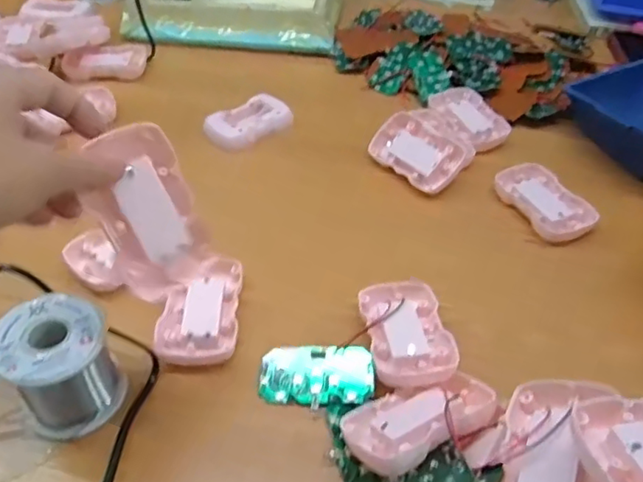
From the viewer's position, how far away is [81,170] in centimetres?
26.0

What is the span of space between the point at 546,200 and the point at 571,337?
140mm

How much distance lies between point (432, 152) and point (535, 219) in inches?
4.32

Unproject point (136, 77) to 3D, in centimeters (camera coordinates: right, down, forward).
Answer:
(-21.0, -18.5, 65.0)

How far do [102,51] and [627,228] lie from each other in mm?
580

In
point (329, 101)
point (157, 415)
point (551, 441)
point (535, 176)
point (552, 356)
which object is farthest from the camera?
point (329, 101)

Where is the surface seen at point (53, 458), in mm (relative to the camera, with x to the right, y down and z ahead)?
(-157, 128, 338)

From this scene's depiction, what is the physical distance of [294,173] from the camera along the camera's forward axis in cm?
54.2

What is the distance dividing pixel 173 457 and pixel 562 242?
34.5 cm

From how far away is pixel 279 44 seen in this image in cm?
69.8

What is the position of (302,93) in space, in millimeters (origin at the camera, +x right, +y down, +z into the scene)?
(-21, -164, 637)

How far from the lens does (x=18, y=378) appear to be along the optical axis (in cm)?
30.7

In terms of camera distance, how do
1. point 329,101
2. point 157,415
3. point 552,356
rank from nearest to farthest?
point 157,415
point 552,356
point 329,101

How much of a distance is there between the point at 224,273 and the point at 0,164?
221 millimetres

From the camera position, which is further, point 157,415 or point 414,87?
point 414,87

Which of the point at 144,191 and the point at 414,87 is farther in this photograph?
the point at 414,87

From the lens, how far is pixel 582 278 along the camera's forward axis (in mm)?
455

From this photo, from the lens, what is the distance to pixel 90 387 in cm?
34.7

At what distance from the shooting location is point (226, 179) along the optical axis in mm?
523

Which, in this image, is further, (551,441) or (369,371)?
(369,371)

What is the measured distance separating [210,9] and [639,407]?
63.3 centimetres

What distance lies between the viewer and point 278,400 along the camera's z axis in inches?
14.54

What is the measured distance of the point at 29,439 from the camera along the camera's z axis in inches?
13.61
